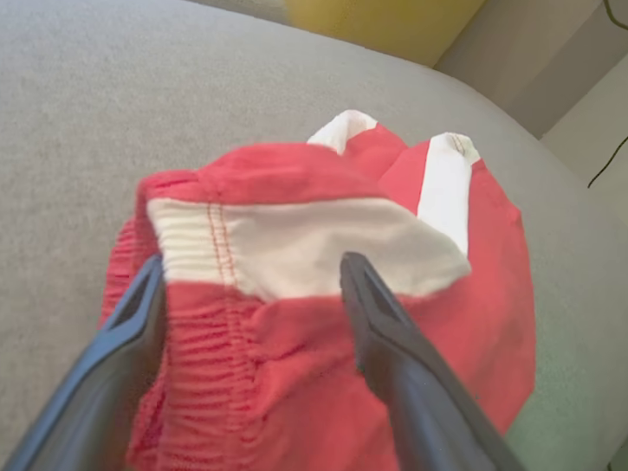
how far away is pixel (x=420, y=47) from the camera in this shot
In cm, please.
81

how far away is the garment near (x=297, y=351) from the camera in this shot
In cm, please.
11

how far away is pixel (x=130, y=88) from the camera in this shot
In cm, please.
23

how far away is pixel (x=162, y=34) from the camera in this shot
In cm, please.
29

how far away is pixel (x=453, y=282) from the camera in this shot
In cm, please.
18

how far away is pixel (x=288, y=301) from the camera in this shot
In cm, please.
11

